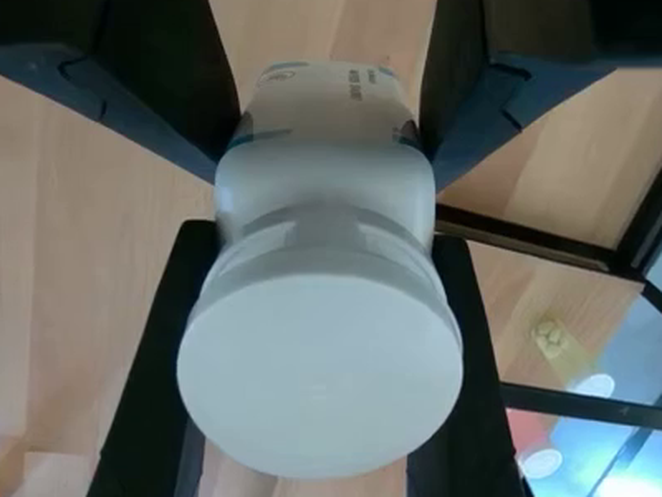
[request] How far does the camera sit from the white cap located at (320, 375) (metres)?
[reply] 0.067 metres
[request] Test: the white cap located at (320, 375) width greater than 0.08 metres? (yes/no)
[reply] no
